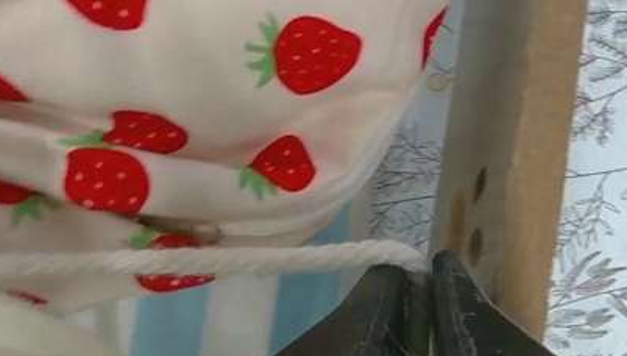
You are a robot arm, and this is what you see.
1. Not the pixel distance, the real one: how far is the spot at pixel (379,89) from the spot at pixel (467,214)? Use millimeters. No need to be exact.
Just about 54 millimetres.
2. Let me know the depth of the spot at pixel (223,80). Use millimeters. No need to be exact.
I'd say 129 millimetres.
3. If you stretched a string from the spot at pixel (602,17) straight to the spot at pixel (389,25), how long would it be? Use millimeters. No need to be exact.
Straight line: 202 millimetres.
